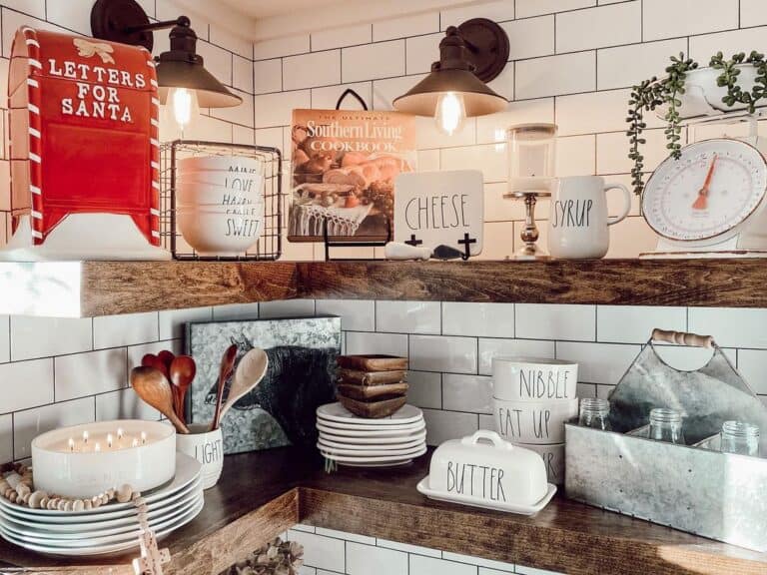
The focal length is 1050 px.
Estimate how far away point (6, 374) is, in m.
1.633
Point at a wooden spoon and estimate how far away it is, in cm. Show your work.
Pixel: (223, 382)
Endpoints: (212, 430), (233, 344)
Size in pixels = √((233 - 212)² + (430 - 344)²) = 89 px
Actual size ≈ 15.7 cm
Distance = focal length × actual size / size in pixels = 1050 × 15.7 / 89 = 185.2 cm
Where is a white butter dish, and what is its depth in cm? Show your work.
Pixel: (484, 502)
Endpoints: (418, 492), (547, 504)
Size in pixels = √((547 - 418)² + (504 - 492)²) = 130 px
Actual size ≈ 20.4 cm
Distance = focal length × actual size / size in pixels = 1050 × 20.4 / 130 = 164.8 cm
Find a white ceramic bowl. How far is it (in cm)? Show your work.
Pixel: (106, 461)
Endpoints: (32, 465), (175, 450)
Size in pixels = √((175 - 32)² + (465 - 450)²) = 144 px
Actual size ≈ 20.5 cm
Distance = focal length × actual size / size in pixels = 1050 × 20.5 / 144 = 149.5 cm
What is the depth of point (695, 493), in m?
1.549
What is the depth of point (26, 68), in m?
1.446
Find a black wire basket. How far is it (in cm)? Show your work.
Pixel: (269, 192)
Endpoints: (160, 179), (282, 216)
Size in pixels = √((282 - 160)² + (216 - 179)²) = 127 px
Actual size ≈ 23.6 cm
Distance = focal length × actual size / size in pixels = 1050 × 23.6 / 127 = 195.1 cm
